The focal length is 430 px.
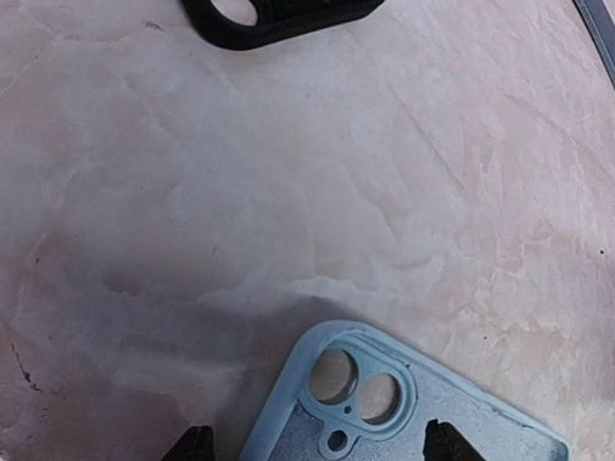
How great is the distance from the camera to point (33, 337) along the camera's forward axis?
83 millimetres

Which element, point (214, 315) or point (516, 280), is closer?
point (214, 315)

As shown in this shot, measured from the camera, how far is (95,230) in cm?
9.4

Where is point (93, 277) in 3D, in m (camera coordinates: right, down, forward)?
(-0.050, 0.011, 0.092)

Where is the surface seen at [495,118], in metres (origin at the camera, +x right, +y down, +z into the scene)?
(0.083, -0.050, 0.175)

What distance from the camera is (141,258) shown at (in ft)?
0.323

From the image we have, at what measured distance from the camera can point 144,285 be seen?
3.84 inches

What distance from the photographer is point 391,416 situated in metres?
0.123

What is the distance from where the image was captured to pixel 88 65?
0.322 ft

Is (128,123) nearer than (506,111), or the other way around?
(128,123)

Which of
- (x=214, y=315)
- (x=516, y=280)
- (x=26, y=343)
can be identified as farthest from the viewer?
(x=516, y=280)

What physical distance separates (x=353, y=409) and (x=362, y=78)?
0.107 meters

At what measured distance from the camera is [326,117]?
13.1cm

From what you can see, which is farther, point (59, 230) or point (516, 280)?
point (516, 280)

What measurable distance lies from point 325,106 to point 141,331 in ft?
0.280

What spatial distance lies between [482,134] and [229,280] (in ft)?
0.404

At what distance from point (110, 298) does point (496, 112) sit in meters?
0.170

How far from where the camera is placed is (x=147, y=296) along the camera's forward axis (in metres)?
0.097

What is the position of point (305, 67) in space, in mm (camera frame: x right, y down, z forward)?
(-1, -52, 130)

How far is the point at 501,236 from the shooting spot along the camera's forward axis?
0.162 m

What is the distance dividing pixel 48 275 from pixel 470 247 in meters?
0.137

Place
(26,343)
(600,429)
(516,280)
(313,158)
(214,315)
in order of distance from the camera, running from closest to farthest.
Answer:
1. (26,343)
2. (214,315)
3. (313,158)
4. (516,280)
5. (600,429)

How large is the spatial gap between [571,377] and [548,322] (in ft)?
0.125
